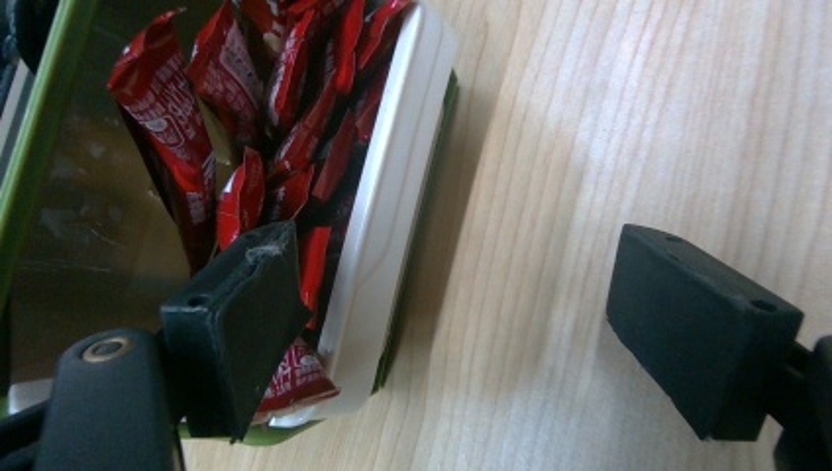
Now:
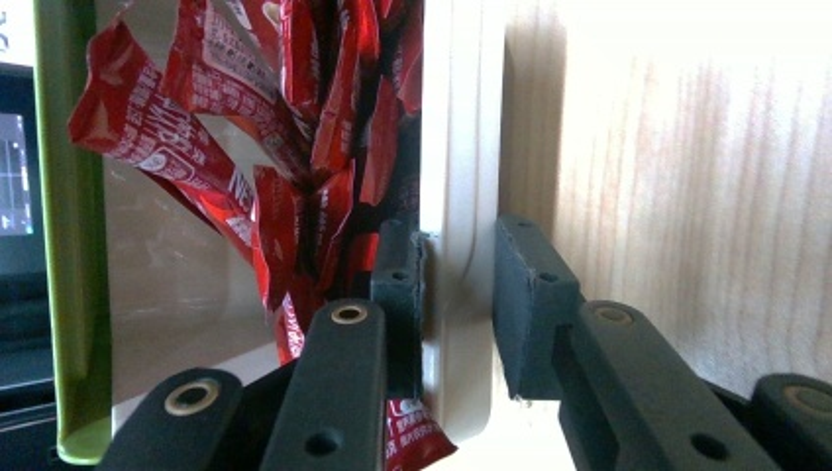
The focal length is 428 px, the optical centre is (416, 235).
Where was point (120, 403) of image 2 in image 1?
[32, 385]
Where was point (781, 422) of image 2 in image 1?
on the gripper
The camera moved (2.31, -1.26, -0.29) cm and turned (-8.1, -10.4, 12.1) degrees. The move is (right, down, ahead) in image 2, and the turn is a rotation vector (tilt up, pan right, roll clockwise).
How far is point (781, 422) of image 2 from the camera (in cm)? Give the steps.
Match in image 1: it moves with the camera, so can't triangulate
Depth ≈ 5.5 cm
